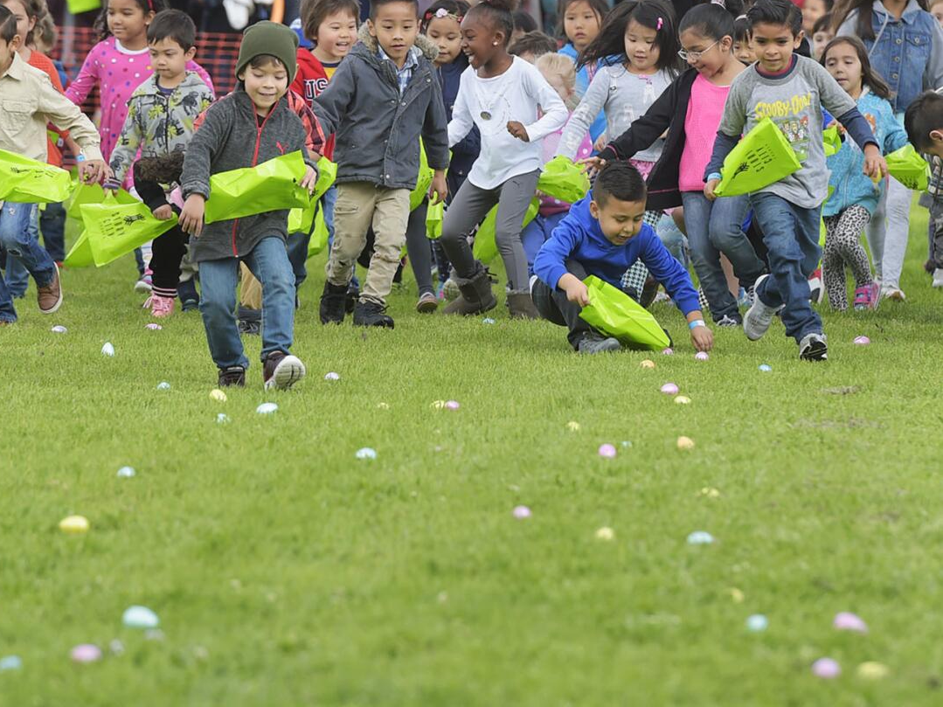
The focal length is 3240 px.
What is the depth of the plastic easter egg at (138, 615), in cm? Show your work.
Edges: (122, 616), (159, 619)
Actual size ≈ 9.6 cm
Size in the image = √((159 - 122)² + (619 - 616)²) = 37 px
Distance = focal length · actual size / size in the image = 3240 · 9.6 / 37 = 840.6 cm
